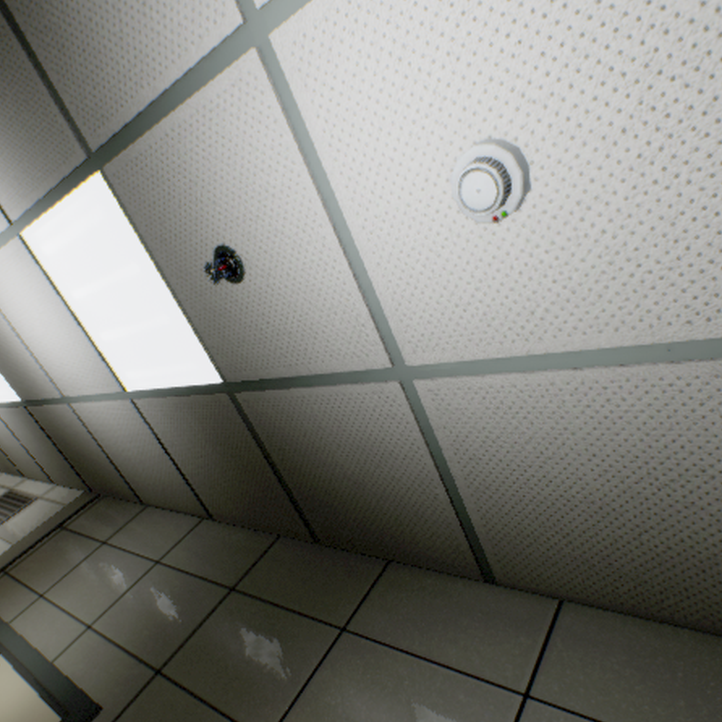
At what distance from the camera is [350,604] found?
2225mm

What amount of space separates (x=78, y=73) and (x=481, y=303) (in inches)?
60.9

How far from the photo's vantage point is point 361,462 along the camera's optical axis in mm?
2056

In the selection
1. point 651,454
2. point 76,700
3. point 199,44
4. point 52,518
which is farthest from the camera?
point 52,518

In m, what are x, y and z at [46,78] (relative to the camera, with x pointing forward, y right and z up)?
(1.94, -1.12, 0.99)

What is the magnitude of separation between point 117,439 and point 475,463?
2.75m

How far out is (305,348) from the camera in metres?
1.89

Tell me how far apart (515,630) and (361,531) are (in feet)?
2.64

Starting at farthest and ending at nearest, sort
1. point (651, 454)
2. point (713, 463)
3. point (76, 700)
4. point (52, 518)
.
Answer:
point (52, 518)
point (76, 700)
point (651, 454)
point (713, 463)

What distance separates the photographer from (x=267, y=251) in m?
1.73

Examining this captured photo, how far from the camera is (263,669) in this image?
2096mm

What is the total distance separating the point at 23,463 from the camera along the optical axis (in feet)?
18.5

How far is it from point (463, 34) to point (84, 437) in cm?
385

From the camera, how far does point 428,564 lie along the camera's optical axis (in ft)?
7.14

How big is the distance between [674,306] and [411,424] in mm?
895

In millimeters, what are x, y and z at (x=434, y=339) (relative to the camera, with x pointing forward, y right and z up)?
(1524, 218, 58)

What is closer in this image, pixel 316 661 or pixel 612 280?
pixel 612 280

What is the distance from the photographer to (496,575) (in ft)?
6.39

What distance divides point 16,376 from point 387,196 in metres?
3.84

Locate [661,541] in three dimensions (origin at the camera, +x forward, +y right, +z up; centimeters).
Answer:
(143, 86, -52)

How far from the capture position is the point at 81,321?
2833 millimetres

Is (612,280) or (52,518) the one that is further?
(52,518)
